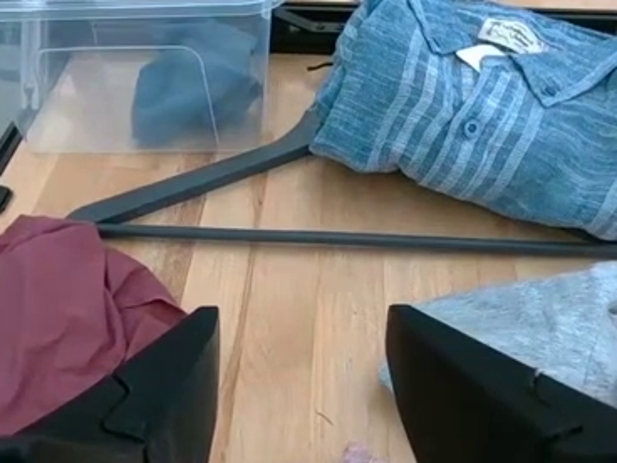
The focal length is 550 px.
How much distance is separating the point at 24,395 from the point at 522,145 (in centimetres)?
36.4

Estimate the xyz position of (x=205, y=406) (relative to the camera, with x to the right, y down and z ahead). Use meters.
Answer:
(-0.017, 0.028, 0.086)

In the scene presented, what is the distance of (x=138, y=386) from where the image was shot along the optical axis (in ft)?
0.222

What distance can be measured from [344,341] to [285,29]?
34.7 centimetres

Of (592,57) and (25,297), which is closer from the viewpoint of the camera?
(25,297)

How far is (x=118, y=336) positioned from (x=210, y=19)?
0.724 feet

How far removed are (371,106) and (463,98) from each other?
0.213ft

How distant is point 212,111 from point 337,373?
0.229 meters

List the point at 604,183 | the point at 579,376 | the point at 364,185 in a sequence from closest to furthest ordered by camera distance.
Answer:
the point at 579,376, the point at 604,183, the point at 364,185

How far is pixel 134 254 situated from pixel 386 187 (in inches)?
8.20

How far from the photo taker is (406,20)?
1.375 ft

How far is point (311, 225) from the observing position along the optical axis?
16.67 inches

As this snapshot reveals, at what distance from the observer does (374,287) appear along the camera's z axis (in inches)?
15.37

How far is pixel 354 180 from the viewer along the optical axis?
1.498ft

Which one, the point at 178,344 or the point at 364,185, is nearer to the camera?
the point at 178,344

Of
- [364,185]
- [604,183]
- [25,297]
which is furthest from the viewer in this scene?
[364,185]

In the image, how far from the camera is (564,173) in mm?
396

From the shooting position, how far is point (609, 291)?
0.321 meters

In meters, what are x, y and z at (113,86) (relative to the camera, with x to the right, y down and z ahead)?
(-0.153, -0.113, 0.408)

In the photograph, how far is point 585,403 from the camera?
0.069 meters

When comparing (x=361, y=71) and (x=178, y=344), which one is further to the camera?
(x=361, y=71)

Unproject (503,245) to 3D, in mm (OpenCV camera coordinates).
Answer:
(141, 10, 412)

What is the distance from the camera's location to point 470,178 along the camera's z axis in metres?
0.401
